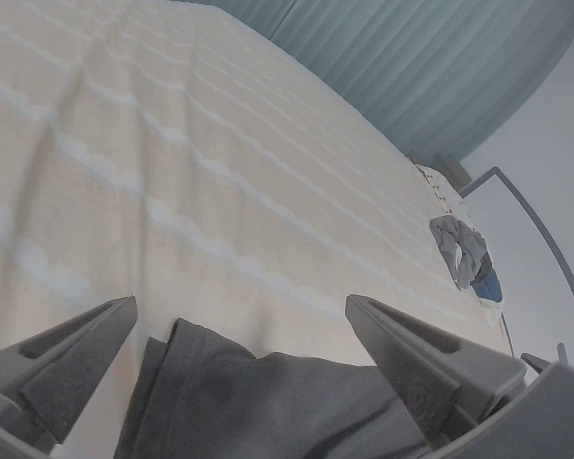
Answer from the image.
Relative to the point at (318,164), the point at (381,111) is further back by 106.0 cm.
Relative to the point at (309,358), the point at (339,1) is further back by 73.4 cm.
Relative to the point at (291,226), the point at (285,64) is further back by 44.6 cm.
